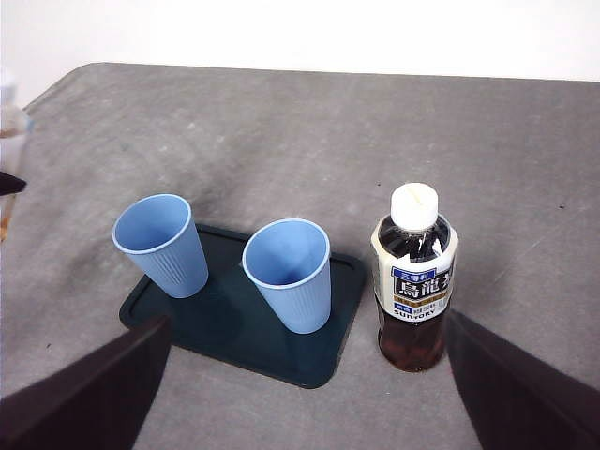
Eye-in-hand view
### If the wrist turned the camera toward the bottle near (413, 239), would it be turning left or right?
Right

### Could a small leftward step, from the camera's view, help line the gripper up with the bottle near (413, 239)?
No

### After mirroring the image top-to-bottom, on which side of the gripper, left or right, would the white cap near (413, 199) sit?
Right

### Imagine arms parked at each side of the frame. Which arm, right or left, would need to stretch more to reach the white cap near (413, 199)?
Left

